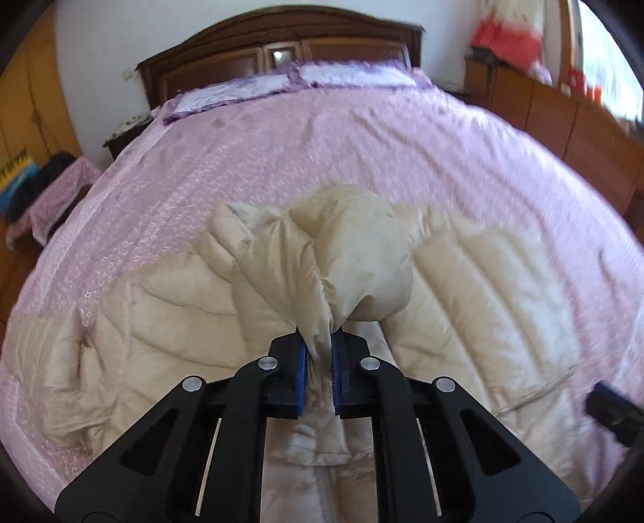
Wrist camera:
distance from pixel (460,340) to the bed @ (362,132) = 506 mm.
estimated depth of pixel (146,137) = 796 mm.
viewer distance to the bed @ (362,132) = 517 mm.
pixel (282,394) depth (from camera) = 67 mm.
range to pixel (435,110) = 727 mm.
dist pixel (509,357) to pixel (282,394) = 181 mm.
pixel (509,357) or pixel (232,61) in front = Pixel (509,357).
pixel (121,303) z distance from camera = 196 mm.
